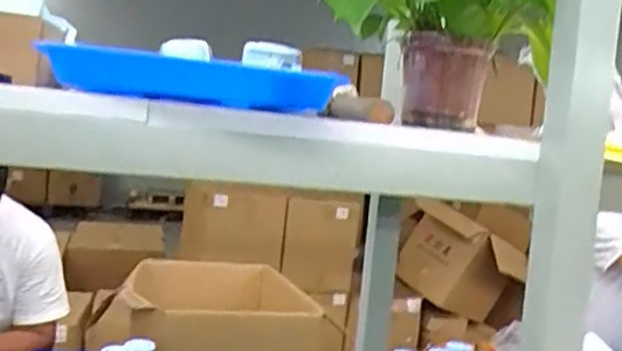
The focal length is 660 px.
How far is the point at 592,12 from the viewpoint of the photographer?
561 mm

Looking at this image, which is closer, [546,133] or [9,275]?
[546,133]

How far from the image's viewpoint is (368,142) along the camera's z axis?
59.3 centimetres

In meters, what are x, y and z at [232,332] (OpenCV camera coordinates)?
(-0.176, 0.350, 1.458)

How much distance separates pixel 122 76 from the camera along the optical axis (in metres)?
0.519

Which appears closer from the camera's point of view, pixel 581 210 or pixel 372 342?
pixel 581 210

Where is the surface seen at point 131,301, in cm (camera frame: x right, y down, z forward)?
(-41.8, 29.2, 152.4)

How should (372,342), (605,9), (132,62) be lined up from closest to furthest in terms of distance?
1. (132,62)
2. (605,9)
3. (372,342)

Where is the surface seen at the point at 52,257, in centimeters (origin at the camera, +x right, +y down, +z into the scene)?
(-58.1, 18.5, 147.0)

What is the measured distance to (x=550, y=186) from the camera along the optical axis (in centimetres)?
59.2

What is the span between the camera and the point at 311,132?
0.575 m

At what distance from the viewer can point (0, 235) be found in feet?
4.453

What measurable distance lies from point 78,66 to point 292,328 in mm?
1082

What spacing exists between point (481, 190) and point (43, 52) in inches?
16.05

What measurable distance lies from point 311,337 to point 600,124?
1060 mm

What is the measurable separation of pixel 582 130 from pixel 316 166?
0.237 metres

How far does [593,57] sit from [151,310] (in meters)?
1.103

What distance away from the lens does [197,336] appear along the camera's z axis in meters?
1.444

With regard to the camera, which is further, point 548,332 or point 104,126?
point 548,332

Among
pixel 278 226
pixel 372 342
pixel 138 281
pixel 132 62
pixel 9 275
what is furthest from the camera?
pixel 278 226

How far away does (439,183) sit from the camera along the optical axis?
0.607m

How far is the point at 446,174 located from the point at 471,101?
0.145m

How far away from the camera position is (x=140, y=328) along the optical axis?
1438 mm
